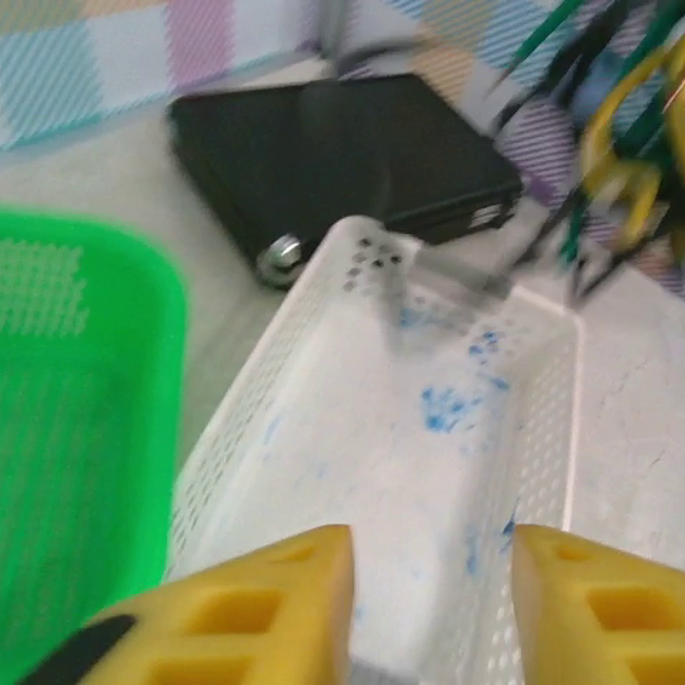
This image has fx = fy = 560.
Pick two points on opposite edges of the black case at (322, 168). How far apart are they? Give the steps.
Actual size ≈ 29.9 cm
Endpoints: (194, 183), (494, 150)
Size in pixels = sqrt((494 - 194)^2 + (183 - 150)^2) = 302 px
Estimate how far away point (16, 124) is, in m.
0.49
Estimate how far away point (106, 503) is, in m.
0.33
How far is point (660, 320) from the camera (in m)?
0.62
